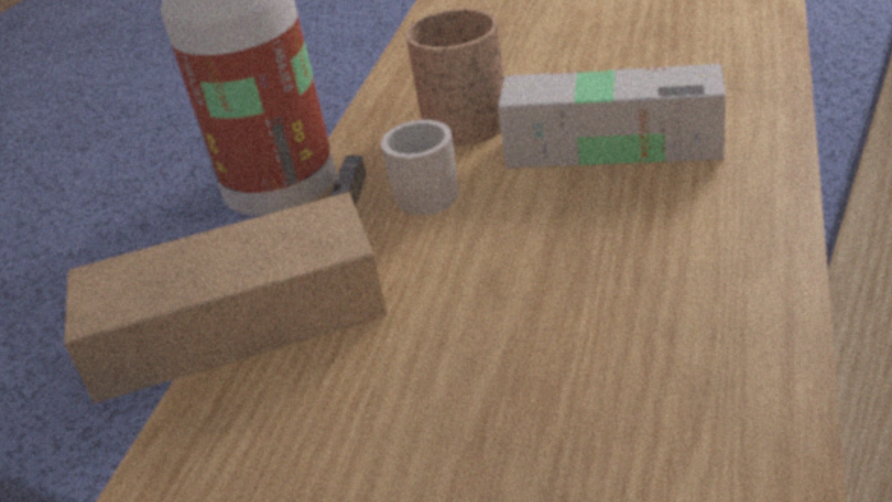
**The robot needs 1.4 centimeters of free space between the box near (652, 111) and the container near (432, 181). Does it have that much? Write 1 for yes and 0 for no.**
1

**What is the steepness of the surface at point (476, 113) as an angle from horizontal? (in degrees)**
89°.

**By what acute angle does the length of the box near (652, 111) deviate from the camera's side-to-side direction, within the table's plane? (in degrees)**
8°.

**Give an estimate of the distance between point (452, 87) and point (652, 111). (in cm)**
11.3 centimeters.

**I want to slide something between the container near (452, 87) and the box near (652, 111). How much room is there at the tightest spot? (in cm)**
0.8 centimeters.

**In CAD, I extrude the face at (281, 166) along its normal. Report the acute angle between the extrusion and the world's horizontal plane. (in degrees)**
0°.

